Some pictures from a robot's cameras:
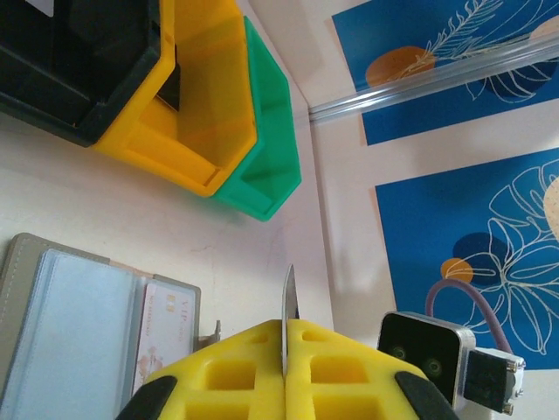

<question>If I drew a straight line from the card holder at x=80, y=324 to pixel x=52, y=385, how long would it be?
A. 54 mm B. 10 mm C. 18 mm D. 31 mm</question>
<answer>D. 31 mm</answer>
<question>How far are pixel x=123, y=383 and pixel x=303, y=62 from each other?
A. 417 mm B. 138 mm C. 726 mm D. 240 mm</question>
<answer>C. 726 mm</answer>
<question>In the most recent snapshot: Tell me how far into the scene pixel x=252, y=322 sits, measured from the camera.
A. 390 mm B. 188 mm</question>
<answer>A. 390 mm</answer>
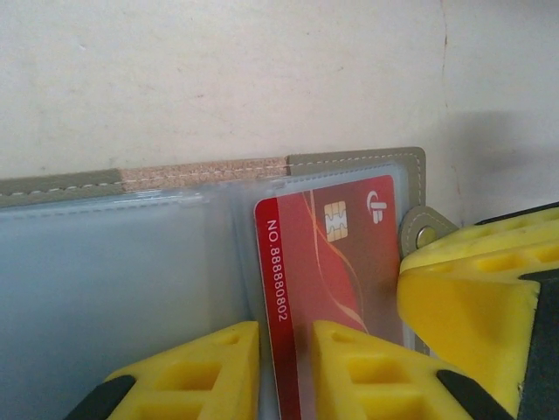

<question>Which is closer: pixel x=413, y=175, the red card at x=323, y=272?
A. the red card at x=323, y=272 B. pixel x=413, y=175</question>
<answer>A. the red card at x=323, y=272</answer>
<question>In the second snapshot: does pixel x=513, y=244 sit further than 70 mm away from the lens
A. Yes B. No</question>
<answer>A. Yes</answer>
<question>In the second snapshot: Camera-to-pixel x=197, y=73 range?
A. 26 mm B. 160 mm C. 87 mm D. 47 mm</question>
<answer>C. 87 mm</answer>
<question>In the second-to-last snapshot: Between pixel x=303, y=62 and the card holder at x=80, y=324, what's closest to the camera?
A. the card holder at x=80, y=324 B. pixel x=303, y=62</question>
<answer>A. the card holder at x=80, y=324</answer>
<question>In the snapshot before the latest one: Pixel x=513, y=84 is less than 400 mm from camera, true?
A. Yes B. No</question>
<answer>B. No</answer>
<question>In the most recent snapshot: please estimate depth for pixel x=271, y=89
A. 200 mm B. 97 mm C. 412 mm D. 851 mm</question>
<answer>B. 97 mm</answer>
